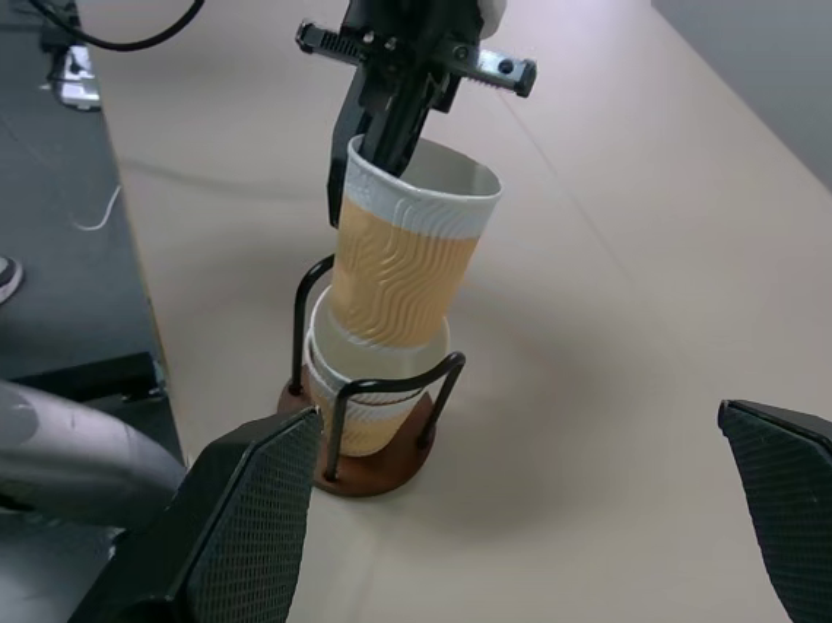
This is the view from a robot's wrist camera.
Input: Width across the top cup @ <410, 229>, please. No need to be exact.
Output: 6 centimetres
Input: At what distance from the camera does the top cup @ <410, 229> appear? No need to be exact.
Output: 23 centimetres
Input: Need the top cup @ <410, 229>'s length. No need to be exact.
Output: 10 centimetres
